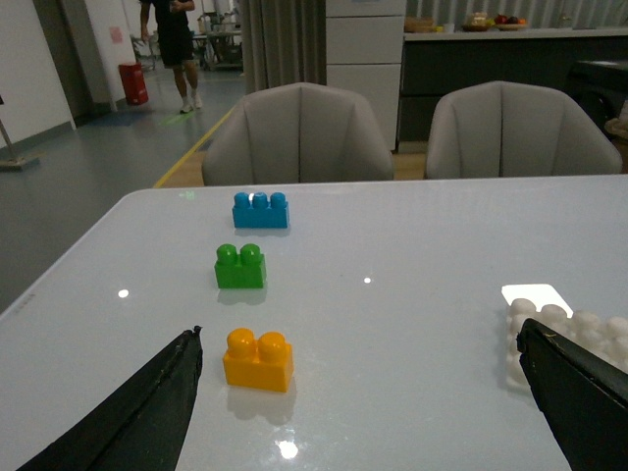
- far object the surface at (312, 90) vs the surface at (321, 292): The surface at (312, 90).
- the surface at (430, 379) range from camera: 0.409 m.
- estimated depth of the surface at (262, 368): 0.385 m.
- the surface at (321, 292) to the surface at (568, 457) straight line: 0.462 m.
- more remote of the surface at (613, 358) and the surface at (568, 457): The surface at (613, 358).
